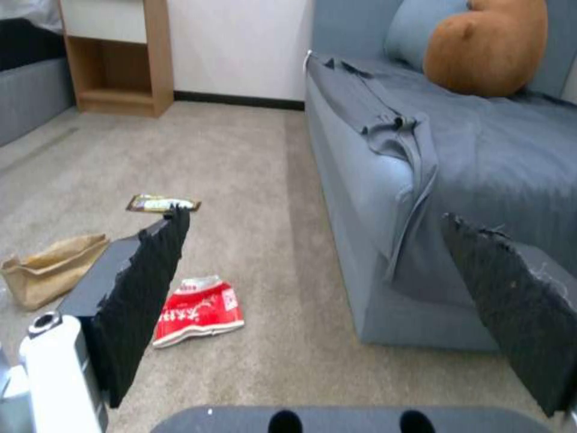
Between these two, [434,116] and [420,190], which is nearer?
[420,190]

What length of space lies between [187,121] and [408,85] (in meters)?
1.142

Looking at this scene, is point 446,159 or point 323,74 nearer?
point 446,159

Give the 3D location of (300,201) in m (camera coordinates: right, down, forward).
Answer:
(0.039, -0.039, 1.002)

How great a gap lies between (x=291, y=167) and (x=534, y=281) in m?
1.142

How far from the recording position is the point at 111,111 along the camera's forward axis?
1.529 metres

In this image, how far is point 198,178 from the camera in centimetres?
106.9

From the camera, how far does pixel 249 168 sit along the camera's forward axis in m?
1.167

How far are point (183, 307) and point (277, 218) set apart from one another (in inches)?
15.53

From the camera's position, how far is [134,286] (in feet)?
0.255

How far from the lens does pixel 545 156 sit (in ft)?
1.433

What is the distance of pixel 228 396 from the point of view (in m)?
0.487

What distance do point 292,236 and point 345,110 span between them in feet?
1.004

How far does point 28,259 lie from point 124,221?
25.0cm

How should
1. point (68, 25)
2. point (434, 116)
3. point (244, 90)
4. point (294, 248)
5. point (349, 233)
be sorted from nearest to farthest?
point (434, 116) < point (349, 233) < point (294, 248) < point (68, 25) < point (244, 90)

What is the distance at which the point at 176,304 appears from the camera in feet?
1.916

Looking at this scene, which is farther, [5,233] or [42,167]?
[42,167]

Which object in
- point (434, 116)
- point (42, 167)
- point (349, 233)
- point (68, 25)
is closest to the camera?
point (434, 116)

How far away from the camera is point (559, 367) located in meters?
0.073

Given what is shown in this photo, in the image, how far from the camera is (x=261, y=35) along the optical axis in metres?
1.713

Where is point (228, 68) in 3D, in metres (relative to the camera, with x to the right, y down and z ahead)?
(-0.374, -0.673, 1.775)

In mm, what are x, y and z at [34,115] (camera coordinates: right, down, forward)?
(-1120, -332, 1272)

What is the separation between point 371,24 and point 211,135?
3.110 ft
